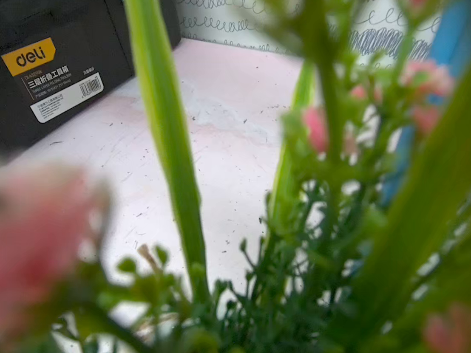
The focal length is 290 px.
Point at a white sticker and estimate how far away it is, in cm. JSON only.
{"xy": [58, 103], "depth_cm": 31.1}
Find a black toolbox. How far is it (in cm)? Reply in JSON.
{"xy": [7, 36], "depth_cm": 24.9}
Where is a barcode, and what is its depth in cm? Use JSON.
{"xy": [92, 85], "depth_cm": 33.5}
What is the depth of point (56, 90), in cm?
30.4
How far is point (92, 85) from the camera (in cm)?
33.5
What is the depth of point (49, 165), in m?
0.281
